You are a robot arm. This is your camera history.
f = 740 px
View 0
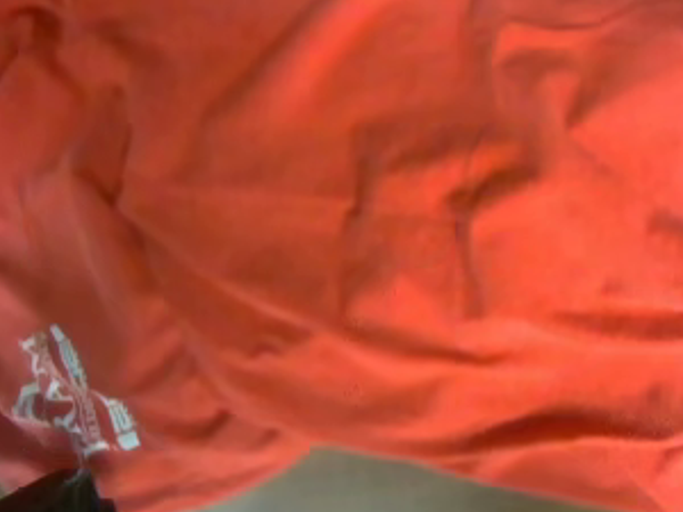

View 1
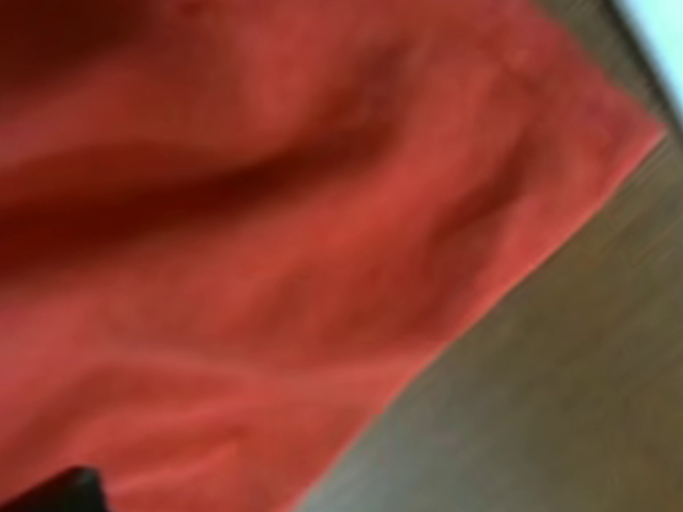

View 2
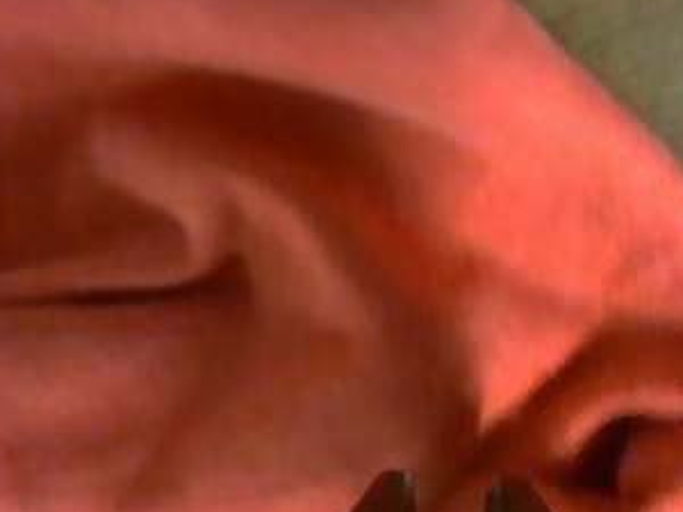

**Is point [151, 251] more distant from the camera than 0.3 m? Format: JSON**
{"answer": false}

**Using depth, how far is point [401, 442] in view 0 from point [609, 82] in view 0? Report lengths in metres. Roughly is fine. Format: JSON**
{"answer_m": 0.23}

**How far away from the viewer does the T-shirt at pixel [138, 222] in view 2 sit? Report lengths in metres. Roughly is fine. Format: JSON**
{"answer_m": 0.11}

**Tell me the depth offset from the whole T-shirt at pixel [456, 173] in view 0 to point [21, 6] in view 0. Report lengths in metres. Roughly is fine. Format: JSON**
{"answer_m": 0.11}

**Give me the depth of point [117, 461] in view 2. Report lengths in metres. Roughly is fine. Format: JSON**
{"answer_m": 0.12}

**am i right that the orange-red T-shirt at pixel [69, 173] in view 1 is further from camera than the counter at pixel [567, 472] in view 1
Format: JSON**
{"answer": false}

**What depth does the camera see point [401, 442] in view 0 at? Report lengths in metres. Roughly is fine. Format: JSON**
{"answer_m": 0.43}

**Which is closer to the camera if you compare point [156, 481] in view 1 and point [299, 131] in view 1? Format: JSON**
{"answer": "point [299, 131] in view 1"}

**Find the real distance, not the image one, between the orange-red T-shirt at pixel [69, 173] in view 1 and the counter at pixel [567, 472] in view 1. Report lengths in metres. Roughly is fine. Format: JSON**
{"answer_m": 0.19}

